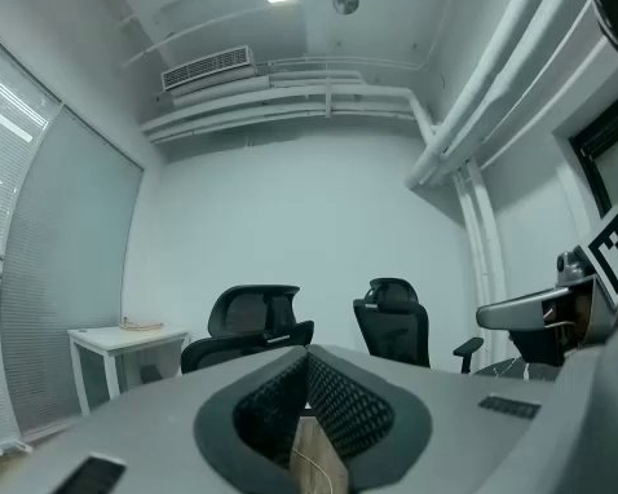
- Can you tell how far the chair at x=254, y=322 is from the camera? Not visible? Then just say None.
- It's roughly 0.56 meters from the lens.
